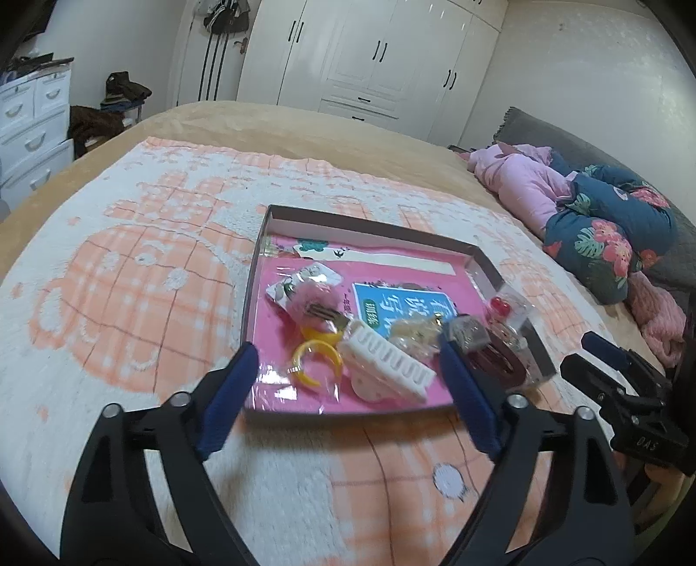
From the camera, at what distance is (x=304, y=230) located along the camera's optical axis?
31.4cm

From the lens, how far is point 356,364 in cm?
18.4

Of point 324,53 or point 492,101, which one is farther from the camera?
point 492,101

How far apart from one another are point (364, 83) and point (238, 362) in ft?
8.969

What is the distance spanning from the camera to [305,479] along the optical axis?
0.424 feet

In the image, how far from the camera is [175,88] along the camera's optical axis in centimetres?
200.6

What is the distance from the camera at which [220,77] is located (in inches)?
81.75

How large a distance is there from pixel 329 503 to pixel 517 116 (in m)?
2.513

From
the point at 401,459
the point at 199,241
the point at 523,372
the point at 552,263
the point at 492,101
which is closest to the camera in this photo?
the point at 401,459

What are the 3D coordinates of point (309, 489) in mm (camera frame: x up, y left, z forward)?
(-129, 23, 124)

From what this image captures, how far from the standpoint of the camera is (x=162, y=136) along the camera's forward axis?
511mm

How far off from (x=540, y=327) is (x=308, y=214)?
0.370 metres

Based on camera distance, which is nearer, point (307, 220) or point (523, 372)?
point (523, 372)

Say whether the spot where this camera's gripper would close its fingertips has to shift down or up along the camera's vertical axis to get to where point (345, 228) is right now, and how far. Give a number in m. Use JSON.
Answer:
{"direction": "up", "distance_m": 0.095}

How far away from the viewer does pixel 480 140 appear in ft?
7.472

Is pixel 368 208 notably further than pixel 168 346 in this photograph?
Yes

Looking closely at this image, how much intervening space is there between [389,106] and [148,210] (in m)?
2.652

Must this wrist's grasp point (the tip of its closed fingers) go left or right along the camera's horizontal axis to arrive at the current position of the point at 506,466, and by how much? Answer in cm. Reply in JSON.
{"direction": "right", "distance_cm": 3.8}

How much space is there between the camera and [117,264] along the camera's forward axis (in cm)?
19.6

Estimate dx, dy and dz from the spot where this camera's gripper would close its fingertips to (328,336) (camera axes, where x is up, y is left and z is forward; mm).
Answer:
(-11, 15, 74)

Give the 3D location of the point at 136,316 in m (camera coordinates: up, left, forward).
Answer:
(-0.032, 0.176, 0.170)

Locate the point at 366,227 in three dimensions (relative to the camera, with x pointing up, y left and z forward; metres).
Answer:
(0.062, -0.022, 0.328)

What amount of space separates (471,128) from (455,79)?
58.0cm

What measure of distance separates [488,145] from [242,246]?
2.758 metres

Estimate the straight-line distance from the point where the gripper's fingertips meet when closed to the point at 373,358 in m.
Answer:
0.051

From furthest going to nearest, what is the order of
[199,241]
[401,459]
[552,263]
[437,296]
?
[552,263] → [437,296] → [199,241] → [401,459]

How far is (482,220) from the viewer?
606 millimetres
